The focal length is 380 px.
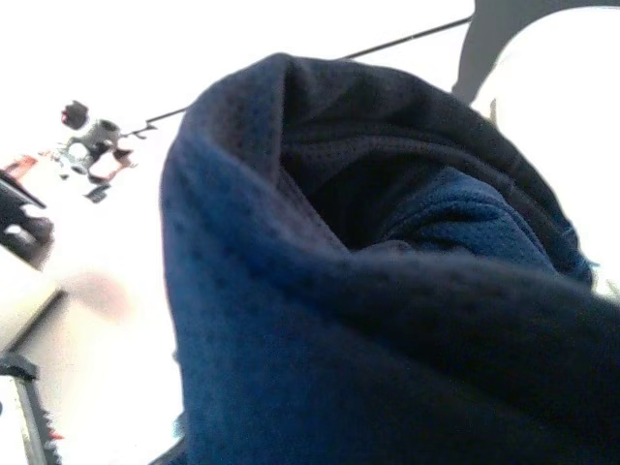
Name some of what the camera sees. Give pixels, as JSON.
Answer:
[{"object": "cloth", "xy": [340, 338]}]

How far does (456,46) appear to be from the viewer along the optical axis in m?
1.432
